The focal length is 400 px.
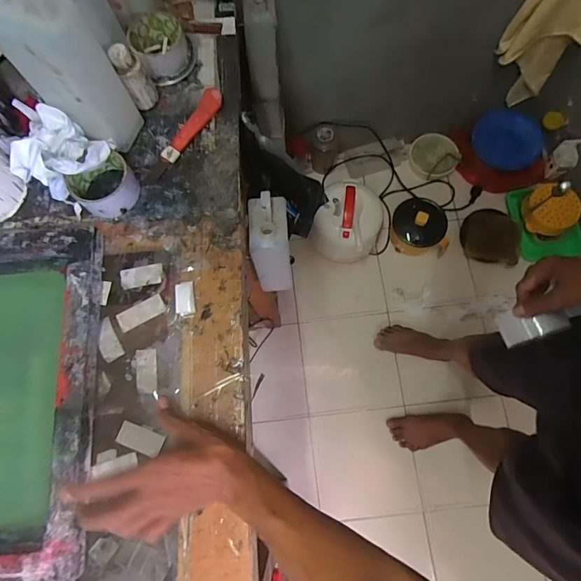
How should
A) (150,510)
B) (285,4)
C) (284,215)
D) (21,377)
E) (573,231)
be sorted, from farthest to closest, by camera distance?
(573,231)
(285,4)
(284,215)
(21,377)
(150,510)

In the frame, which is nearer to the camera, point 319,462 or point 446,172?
point 319,462

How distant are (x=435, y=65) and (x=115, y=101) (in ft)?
3.48

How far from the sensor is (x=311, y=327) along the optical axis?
1.30 metres

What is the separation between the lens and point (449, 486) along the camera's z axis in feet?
3.72

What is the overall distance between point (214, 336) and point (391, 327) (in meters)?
0.87

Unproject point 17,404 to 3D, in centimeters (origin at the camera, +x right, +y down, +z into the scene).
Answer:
(-33.8, 14.1, 49.1)

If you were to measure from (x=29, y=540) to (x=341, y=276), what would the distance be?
3.368 ft

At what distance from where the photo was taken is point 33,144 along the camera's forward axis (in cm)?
54.7

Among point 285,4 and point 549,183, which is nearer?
point 285,4

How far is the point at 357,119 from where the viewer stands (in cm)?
132.0

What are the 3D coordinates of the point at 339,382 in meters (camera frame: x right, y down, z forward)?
(0.154, 0.292, 1.258)

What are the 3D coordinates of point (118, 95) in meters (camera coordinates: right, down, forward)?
(-0.229, -0.260, 0.528)

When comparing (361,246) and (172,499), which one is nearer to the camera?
(172,499)

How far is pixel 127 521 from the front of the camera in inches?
15.09

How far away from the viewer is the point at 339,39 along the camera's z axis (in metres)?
1.11

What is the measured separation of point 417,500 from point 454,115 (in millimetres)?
1217

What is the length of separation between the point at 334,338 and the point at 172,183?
0.85 metres

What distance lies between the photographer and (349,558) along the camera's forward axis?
323 millimetres

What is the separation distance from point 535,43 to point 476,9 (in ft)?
0.60

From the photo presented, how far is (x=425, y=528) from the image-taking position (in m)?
1.12

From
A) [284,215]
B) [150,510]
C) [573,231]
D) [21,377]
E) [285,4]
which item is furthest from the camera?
[573,231]

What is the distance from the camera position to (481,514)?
109.1cm
